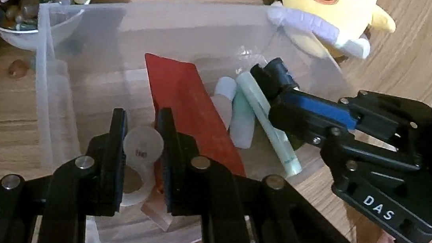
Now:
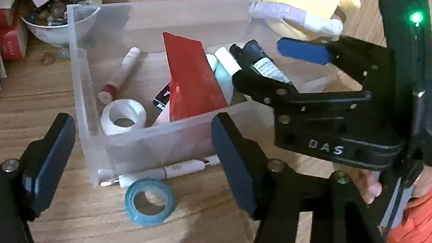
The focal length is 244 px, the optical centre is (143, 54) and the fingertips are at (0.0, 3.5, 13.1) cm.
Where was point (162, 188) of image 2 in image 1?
out of view
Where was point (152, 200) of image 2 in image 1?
out of view
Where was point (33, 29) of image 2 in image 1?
out of view
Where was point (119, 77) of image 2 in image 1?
[111, 100]
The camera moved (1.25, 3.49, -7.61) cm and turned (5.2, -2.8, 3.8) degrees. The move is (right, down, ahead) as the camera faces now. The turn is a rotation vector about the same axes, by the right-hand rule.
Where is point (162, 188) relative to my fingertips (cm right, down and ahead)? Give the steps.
In image 1: out of view, so can't triangulate
Depth ≈ 17.1 cm
Right of the camera ≈ 1.5 cm
Down from the camera ≈ 10.5 cm
Offset = (right, down, depth) − fingertips = (1.5, 10.5, 17.1) − (0.0, 3.5, 13.1) = (1.5, 7.0, 4.0) cm
Would closing now pinch that exact spot? no
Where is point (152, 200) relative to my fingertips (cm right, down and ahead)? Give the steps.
In image 1: out of view, so can't triangulate
Depth ≈ 17.5 cm
Right of the camera ≈ 0.8 cm
Down from the camera ≈ 12.0 cm
Offset = (right, down, depth) − fingertips = (0.8, 12.0, 17.5) − (0.0, 3.5, 13.1) = (0.8, 8.5, 4.4) cm
Would closing now pinch that exact spot? no
